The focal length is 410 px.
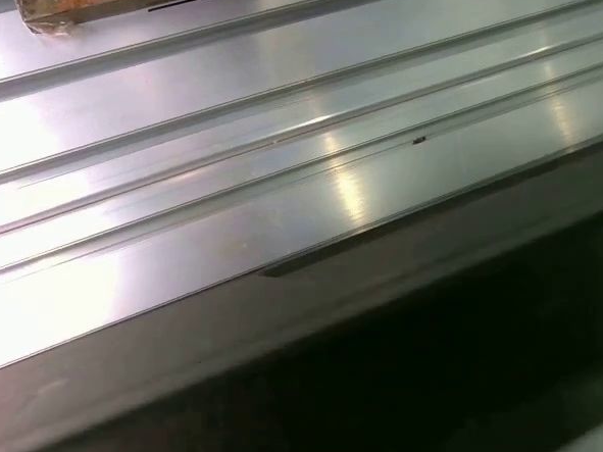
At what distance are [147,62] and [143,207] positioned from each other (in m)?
0.069

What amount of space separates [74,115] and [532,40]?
24.9 cm

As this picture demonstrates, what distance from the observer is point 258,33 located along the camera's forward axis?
0.204 meters

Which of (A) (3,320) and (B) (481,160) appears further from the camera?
(B) (481,160)

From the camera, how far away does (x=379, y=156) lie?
21.6cm

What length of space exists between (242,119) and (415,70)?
0.322ft

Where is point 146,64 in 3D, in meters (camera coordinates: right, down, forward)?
(-0.074, -0.076, 0.192)

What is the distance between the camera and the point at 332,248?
205mm

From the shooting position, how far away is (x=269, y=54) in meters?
0.204

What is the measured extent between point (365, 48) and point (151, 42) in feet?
0.352

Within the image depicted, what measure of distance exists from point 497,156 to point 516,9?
0.283ft

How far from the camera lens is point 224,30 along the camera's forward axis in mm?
201

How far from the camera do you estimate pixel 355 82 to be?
21.3 cm

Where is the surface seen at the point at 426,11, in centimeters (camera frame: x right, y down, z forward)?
(6.8, -11.7, 22.2)

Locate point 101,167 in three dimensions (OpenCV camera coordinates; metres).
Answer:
(-0.092, -0.027, 0.185)

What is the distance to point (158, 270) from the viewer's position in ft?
0.623

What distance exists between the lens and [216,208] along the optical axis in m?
0.198

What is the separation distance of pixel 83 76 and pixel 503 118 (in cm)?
22.1

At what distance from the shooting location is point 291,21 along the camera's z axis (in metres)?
0.208

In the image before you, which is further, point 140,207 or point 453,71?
point 453,71

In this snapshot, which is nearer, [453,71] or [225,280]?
[225,280]
